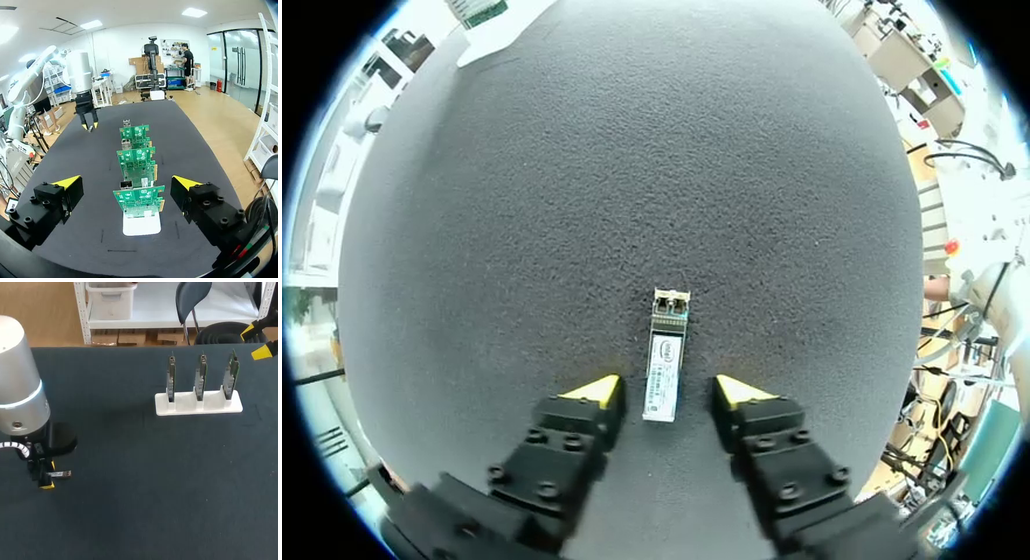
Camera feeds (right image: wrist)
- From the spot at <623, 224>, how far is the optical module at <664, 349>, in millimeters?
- Roughly 55 mm.
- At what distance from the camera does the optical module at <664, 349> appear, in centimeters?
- Roughly 9.5 cm.
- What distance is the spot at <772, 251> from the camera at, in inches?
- Roughly 4.1 in.
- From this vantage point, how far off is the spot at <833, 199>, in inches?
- Roughly 4.3 in.
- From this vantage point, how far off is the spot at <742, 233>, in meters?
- Roughly 0.105 m.
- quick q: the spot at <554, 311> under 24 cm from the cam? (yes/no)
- Yes.
